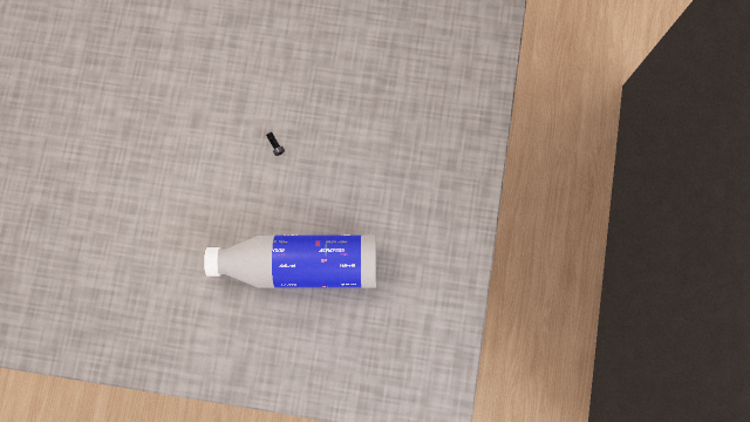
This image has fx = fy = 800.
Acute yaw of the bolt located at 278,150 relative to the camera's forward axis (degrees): 26
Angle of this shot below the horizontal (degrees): 79
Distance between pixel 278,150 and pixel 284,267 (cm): 14.1
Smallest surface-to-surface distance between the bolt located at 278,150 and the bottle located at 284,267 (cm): 9.4
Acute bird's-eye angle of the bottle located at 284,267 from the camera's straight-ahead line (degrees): 86
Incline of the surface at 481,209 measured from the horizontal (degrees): 0
